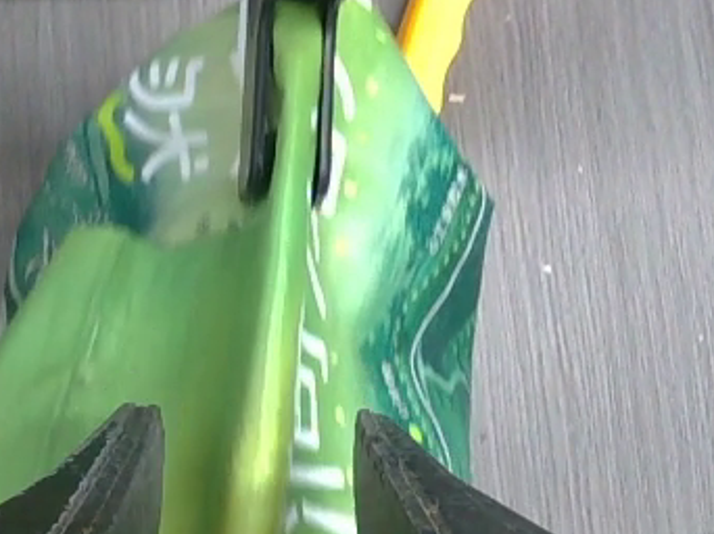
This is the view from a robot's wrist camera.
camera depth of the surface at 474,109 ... 37.7 cm
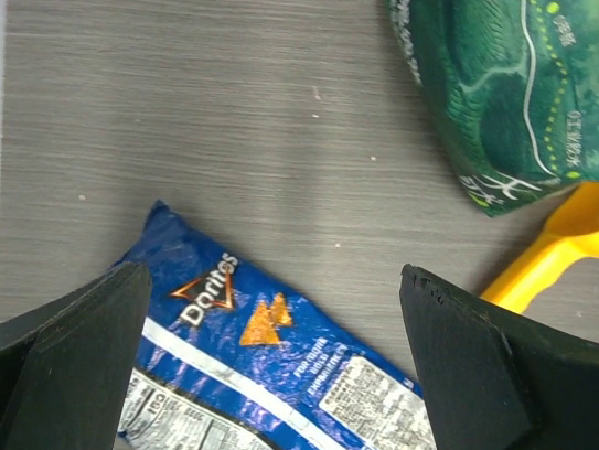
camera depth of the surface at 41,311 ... 9.6 cm
